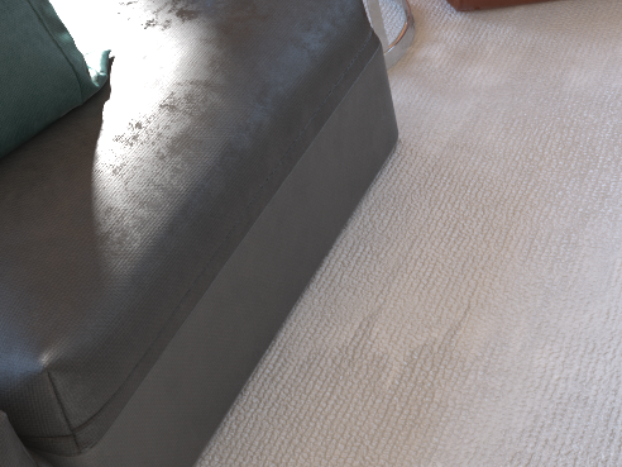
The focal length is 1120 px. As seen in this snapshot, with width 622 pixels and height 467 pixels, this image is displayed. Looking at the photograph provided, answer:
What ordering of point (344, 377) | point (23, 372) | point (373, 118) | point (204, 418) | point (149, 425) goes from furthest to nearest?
point (373, 118) → point (344, 377) → point (204, 418) → point (149, 425) → point (23, 372)

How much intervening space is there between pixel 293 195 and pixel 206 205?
250 mm

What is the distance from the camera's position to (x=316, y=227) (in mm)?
1840

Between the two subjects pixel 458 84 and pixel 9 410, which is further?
pixel 458 84

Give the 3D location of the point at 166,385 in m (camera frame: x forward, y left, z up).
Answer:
(1.47, 0.19, -0.20)

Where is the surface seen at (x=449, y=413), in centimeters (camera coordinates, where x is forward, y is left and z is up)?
(159, -20, -25)

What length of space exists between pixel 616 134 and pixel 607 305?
0.47 meters

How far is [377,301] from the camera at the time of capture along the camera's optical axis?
1.80 meters

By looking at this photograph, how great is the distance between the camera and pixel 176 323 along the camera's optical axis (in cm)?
147

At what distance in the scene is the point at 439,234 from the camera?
1.91m

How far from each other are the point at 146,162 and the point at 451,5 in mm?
1195

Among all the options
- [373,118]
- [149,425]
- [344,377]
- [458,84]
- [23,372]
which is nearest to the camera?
[23,372]

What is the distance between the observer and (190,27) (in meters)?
1.80

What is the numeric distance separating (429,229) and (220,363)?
0.51 m

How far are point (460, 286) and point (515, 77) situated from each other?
0.64 m

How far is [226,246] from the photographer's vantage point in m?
1.58

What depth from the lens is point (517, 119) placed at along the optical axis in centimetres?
216

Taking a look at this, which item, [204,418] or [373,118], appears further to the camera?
[373,118]

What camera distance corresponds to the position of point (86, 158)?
153cm

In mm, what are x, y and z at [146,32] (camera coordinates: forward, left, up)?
(1805, 264, 321)

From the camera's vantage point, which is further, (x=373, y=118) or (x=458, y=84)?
(x=458, y=84)

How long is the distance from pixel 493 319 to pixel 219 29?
2.05 feet

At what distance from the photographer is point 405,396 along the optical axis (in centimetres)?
162
